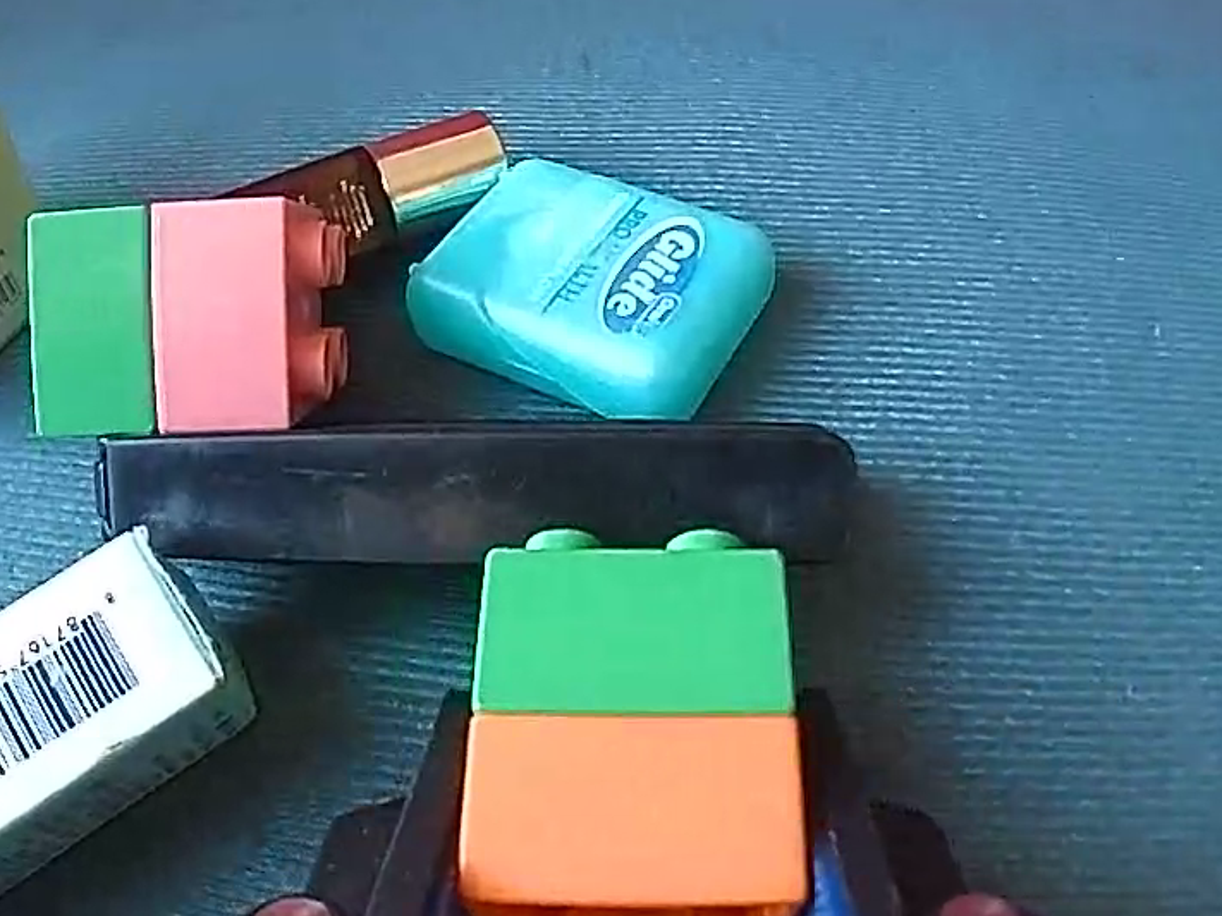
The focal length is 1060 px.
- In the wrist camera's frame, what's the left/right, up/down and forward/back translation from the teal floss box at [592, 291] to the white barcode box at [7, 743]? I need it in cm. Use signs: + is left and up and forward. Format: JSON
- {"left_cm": 6.4, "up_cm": -5.6, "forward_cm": -5.3}
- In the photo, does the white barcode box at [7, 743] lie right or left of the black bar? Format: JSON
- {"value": "left"}
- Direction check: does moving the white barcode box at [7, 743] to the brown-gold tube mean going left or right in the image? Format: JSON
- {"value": "right"}
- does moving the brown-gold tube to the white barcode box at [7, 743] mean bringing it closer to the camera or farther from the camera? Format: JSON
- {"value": "closer"}
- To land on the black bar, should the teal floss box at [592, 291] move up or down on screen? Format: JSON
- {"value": "down"}
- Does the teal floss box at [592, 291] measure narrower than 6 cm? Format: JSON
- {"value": true}
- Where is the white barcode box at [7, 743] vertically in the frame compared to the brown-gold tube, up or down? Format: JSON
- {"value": "down"}
